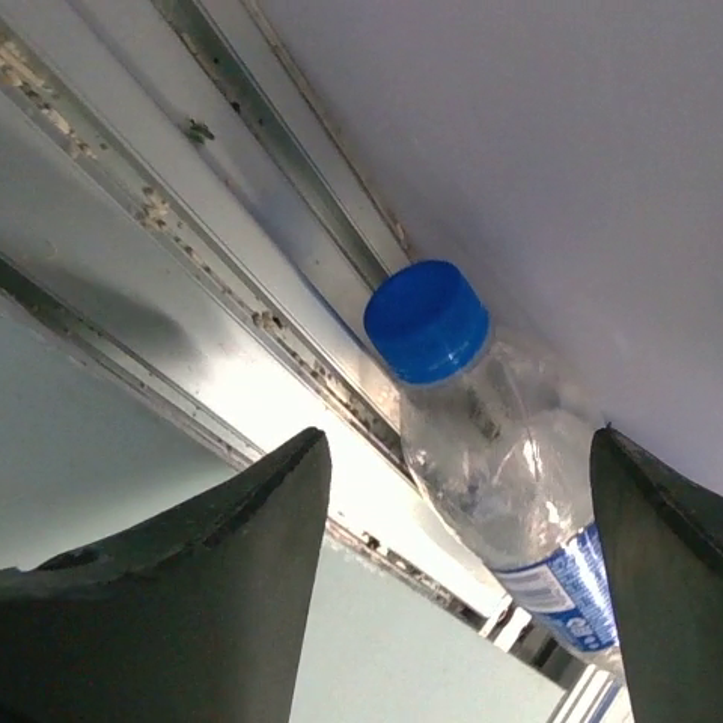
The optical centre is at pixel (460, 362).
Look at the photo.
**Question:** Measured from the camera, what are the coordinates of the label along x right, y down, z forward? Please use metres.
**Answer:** (0.033, 0.074, 0.213)

